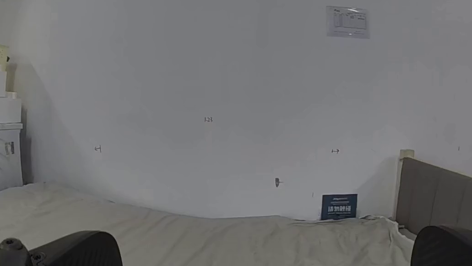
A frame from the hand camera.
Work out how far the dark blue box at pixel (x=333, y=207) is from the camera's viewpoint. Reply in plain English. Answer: I'd say 117.7cm.
